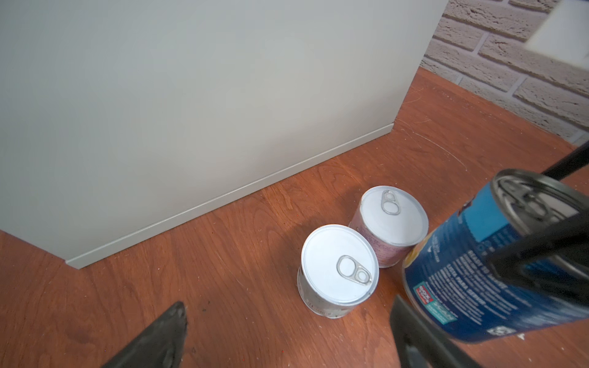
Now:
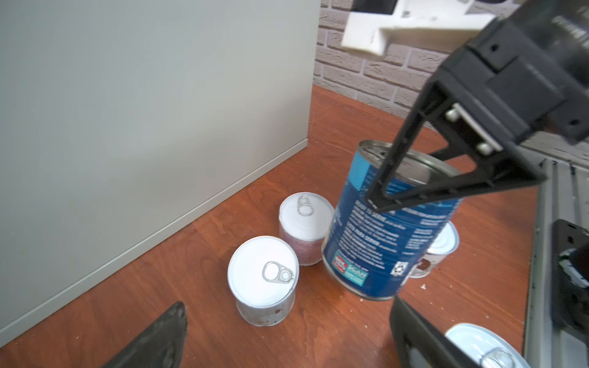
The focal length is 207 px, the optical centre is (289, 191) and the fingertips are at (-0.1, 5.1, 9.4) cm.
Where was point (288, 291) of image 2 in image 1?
[363, 294]
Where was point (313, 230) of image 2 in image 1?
[397, 234]
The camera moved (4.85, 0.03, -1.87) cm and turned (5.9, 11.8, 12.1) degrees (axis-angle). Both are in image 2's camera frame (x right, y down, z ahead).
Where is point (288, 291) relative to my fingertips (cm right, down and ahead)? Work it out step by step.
Match in image 1: (363, 294)
Lens distortion: small
Corrected for the turn = (363, 294) rotated by (-5.9, -11.8, -12.1) degrees = (342, 301)
Parallax in x = 342 - 288 = 54 px
Pixels from centre = 342 - 289 = 53 px
Depth = (focal length · move right - pixels from centre · move ahead) / parallax = (207 · 4.85 - 53 · (-1.87)) / 54 = (1003.95 - (-99.11)) / 54 = 1103.06 / 54 = 20.4 cm
Right of the camera ≈ -0.1 cm
Down from the camera ≈ 9.1 cm
Offset = (right, down, depth) - fingertips = (-0.1, 9.1, 20.4) - (-0.1, 5.1, 9.4) = (0.0, 4.0, 11.0) cm
Would the fingertips close on that exact spot? no
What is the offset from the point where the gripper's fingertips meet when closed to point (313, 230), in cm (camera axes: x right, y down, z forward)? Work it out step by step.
Match in image 1: (397, 234)
Lens distortion: small
Corrected for the turn = (397, 234) rotated by (-5.9, -11.8, -12.1) degrees = (357, 234)
Parallax in x = 357 - 313 = 44 px
Pixels from centre = 357 - 289 = 68 px
Depth = (focal length · move right - pixels from centre · move ahead) / parallax = (207 · 4.85 - 68 · (-1.87)) / 44 = (1003.95 - (-127.16)) / 44 = 1131.11 / 44 = 25.7 cm
Right of the camera ≈ 2.9 cm
Down from the camera ≈ 4.5 cm
Offset = (right, down, depth) - fingertips = (2.9, 4.5, 25.7) - (-0.1, 5.1, 9.4) = (3.0, -0.6, 16.3) cm
Would the fingertips close on that exact spot? no
